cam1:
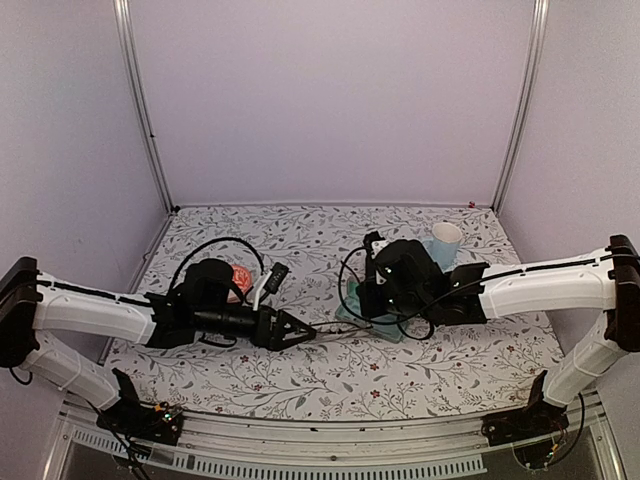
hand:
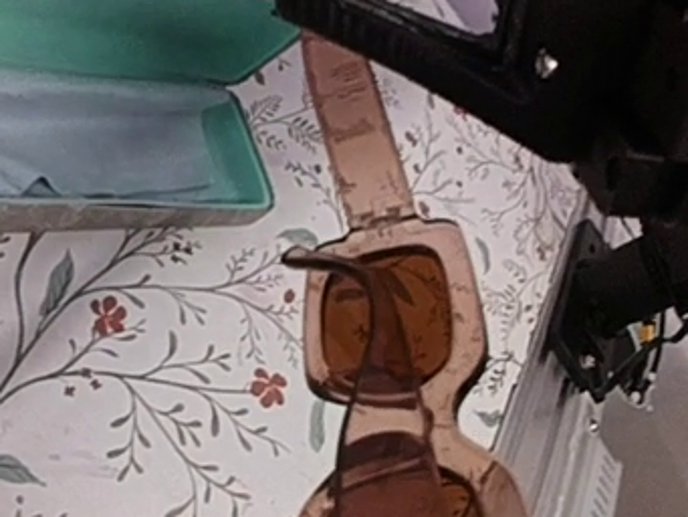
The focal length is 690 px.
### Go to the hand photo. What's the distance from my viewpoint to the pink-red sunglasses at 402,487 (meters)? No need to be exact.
0.12

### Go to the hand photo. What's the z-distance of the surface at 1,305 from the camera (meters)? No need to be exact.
0.21

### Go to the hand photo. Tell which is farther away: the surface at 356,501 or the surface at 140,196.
surface at 140,196

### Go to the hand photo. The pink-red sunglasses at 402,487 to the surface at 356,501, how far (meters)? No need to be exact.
0.01

